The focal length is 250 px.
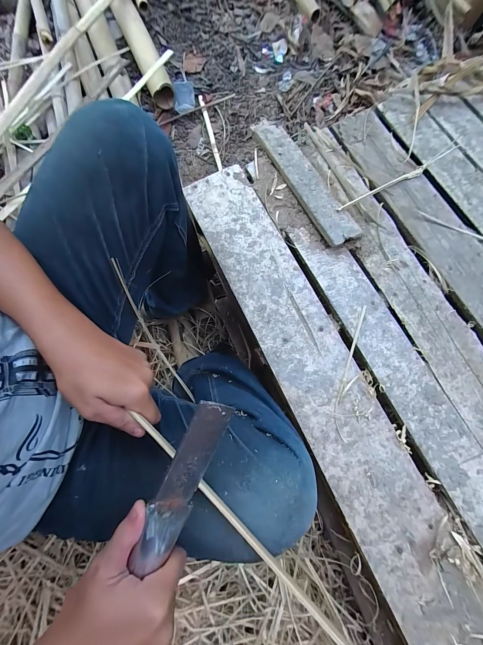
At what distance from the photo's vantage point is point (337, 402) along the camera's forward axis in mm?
360

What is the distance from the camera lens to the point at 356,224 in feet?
1.385

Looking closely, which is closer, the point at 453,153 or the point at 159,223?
the point at 159,223

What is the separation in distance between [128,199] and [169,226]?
0.264ft

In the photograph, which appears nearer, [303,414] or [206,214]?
[303,414]

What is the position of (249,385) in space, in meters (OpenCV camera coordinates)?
(0.014, 0.109, 0.429)

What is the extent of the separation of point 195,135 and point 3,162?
22.81 inches

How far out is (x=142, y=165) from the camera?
10.37 inches

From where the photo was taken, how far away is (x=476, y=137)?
46.9cm

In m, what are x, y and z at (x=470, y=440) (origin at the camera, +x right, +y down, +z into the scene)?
(0.316, 0.162, 0.340)

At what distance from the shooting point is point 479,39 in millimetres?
952

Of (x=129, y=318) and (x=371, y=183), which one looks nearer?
(x=129, y=318)

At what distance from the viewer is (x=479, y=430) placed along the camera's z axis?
0.350 metres

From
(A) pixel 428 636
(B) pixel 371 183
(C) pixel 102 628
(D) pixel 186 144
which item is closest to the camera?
(C) pixel 102 628

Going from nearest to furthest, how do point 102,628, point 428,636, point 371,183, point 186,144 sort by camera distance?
point 102,628 < point 428,636 < point 371,183 < point 186,144

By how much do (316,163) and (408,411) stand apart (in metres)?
0.453

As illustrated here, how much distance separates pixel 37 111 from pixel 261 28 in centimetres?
86.0

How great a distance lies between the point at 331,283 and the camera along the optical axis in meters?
0.409

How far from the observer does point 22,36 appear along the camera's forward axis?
2.975ft

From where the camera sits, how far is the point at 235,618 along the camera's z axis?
1.339 ft

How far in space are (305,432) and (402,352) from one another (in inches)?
7.49

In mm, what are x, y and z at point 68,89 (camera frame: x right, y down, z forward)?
(-517, -696, 736)

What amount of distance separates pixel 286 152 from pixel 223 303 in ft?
1.171
